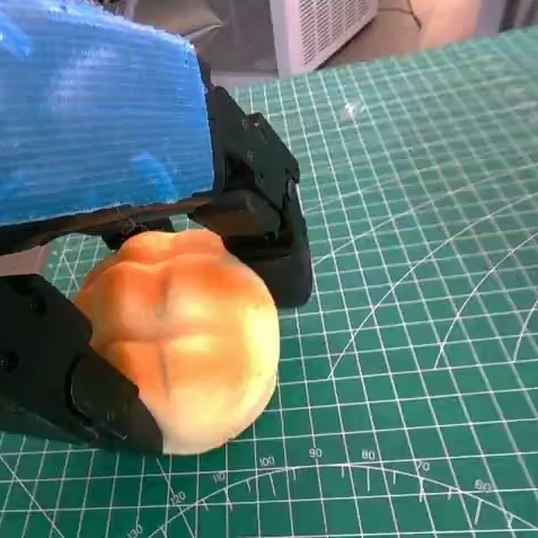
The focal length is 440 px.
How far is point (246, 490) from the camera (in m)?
0.154
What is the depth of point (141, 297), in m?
0.095
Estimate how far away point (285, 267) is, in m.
0.110
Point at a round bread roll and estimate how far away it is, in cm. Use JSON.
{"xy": [182, 335], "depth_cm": 9.2}
